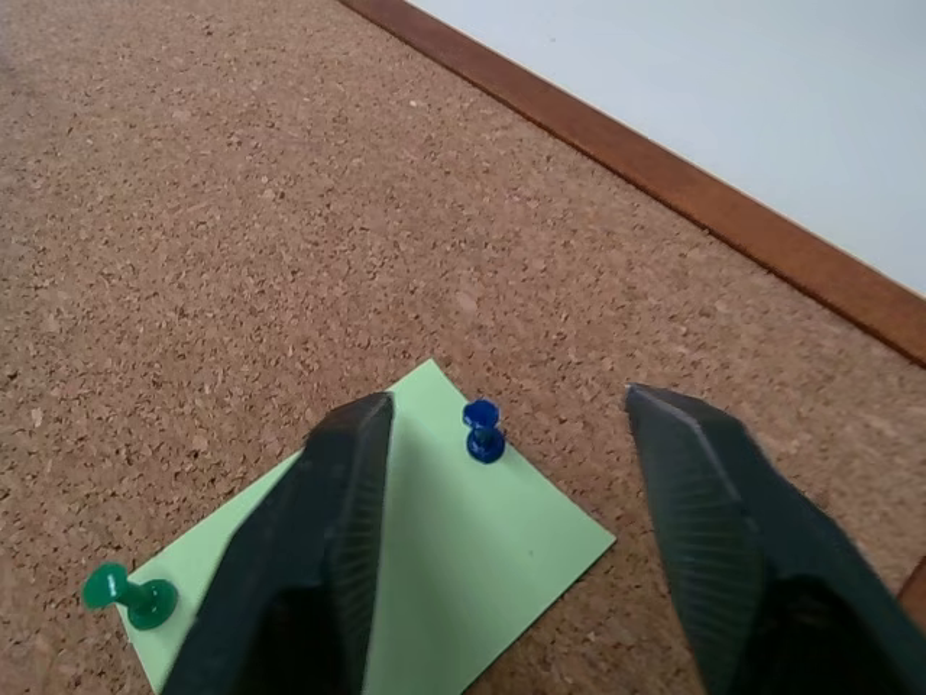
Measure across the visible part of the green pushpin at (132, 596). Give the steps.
Actual size ≈ 1.4 cm
Opposite edges: (90, 578), (171, 613)
Size in pixels = √((171 - 90)² + (613 - 578)²) = 88 px
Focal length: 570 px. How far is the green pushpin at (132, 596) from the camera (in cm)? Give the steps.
Depth = focal length · actual size / size in pixels = 570 · 1.4 / 88 = 9.1 cm
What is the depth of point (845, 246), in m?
0.151
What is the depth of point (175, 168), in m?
0.163
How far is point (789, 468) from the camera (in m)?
0.108
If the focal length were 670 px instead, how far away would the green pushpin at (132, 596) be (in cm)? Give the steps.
Depth = focal length · actual size / size in pixels = 670 · 1.4 / 88 = 10.7 cm
